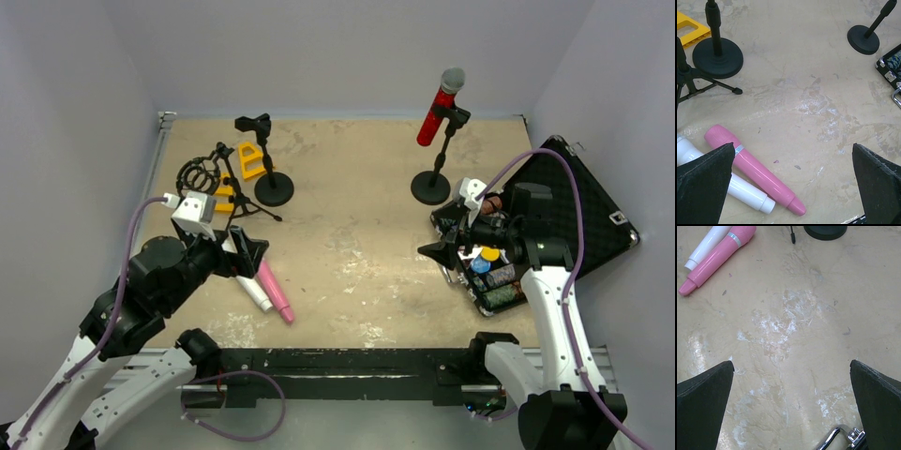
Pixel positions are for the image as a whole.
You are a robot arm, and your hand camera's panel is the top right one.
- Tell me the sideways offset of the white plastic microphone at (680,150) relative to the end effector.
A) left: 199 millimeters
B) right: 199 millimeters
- A
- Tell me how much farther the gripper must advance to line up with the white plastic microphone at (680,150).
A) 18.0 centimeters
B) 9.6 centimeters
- B
